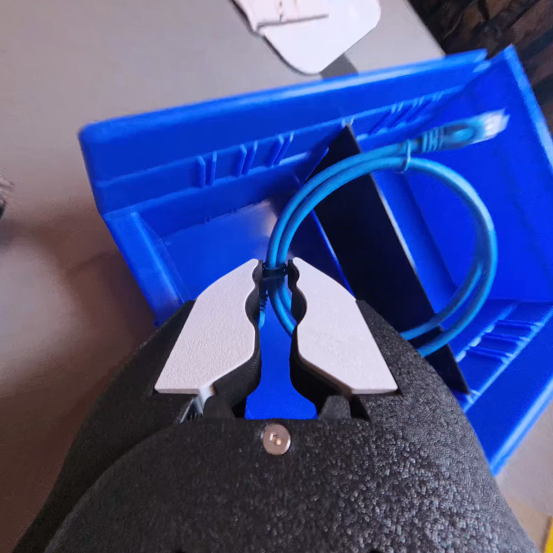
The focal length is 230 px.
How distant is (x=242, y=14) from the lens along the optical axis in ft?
0.71

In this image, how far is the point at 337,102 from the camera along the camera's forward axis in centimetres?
12.4

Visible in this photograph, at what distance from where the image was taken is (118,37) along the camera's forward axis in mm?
179

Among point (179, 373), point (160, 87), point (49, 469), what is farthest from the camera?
point (160, 87)

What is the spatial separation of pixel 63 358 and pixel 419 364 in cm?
19.8

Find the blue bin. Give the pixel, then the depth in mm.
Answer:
(185, 140), 97 mm

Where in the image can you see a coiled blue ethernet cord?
(467, 227)

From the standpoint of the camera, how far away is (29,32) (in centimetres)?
16.0

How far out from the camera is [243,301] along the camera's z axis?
0.10 metres

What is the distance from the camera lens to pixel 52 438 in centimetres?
14.3

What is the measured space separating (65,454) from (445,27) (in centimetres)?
230.0

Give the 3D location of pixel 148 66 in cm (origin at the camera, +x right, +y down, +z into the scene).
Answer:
(-10.2, -16.6, 18.4)

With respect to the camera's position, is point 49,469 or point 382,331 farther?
point 49,469

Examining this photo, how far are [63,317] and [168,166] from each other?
0.13 metres

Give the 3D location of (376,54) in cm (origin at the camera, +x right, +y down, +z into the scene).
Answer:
(11.5, -25.7, 26.8)

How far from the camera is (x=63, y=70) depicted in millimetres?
164

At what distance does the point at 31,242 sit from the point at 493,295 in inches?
15.48

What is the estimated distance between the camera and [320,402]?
2.94 inches

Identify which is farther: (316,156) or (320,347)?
(316,156)
